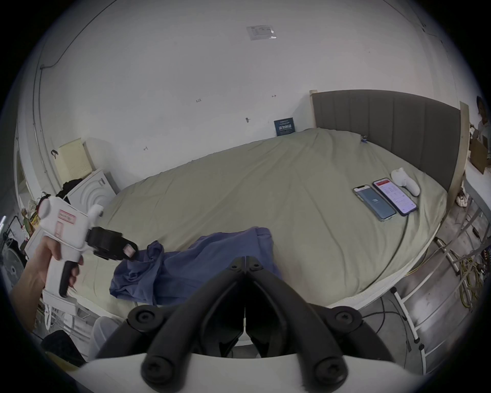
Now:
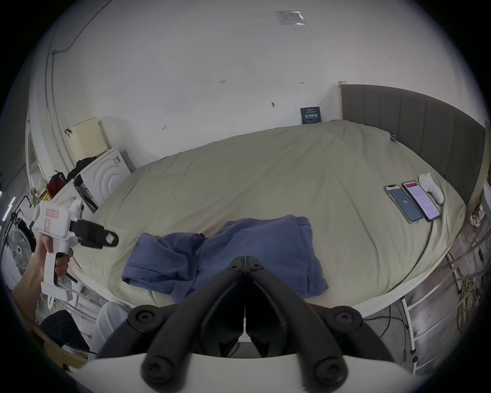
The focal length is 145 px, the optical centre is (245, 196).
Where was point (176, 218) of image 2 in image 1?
[156, 236]
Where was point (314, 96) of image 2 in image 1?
[287, 107]
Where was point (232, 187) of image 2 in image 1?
[206, 205]
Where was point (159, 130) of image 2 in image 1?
[141, 151]
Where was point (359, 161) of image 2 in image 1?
[327, 167]
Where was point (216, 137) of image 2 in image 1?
[195, 155]
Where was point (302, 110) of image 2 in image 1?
[276, 122]
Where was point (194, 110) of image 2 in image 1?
[172, 130]
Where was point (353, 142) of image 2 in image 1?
[323, 149]
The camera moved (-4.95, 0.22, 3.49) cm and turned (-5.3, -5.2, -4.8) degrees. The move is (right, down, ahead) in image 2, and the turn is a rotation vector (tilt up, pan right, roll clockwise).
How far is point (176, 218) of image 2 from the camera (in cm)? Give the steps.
Same point in image 1: (156, 236)
Lens distortion: too large to triangulate
Estimated depth ≈ 41.4 cm
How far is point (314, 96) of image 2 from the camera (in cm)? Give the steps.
Same point in image 1: (287, 107)
Lens distortion: too large to triangulate
Estimated depth ≈ 91.7 cm
